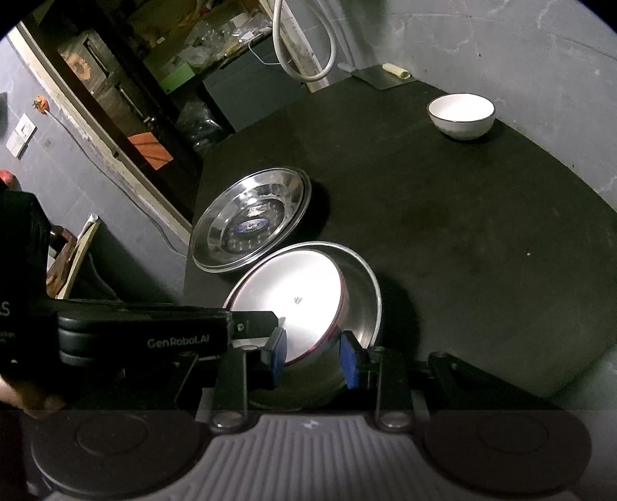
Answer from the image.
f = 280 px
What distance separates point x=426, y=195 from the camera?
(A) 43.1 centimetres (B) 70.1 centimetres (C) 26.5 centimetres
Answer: (C) 26.5 centimetres
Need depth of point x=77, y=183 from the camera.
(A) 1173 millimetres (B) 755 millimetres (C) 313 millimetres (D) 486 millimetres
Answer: (B) 755 millimetres
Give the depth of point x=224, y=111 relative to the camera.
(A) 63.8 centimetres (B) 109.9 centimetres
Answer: (B) 109.9 centimetres
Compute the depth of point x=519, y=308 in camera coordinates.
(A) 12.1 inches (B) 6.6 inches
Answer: (B) 6.6 inches
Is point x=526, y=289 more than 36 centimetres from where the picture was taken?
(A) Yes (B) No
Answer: (B) No
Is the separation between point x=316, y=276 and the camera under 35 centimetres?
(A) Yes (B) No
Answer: (A) Yes
